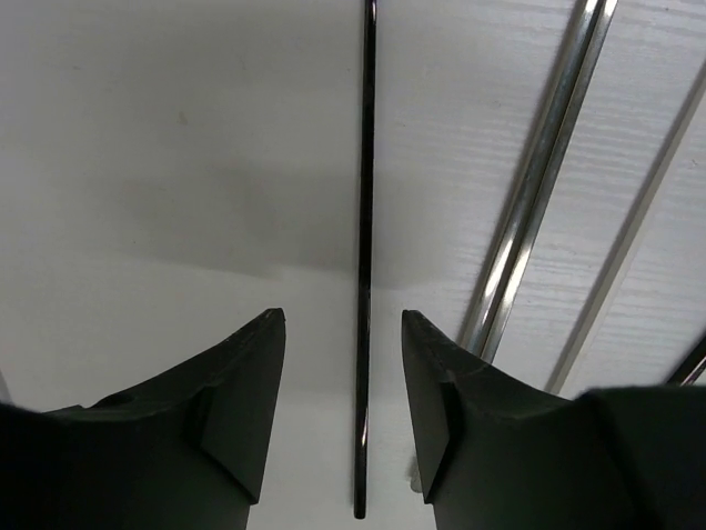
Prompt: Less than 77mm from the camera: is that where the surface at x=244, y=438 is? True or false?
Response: False

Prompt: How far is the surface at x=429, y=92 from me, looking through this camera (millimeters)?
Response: 131mm

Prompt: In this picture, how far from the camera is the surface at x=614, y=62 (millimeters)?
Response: 122mm

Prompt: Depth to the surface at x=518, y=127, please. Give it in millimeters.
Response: 133mm

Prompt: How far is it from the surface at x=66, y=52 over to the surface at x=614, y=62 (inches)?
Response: 6.5in

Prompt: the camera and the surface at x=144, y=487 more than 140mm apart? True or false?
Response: False

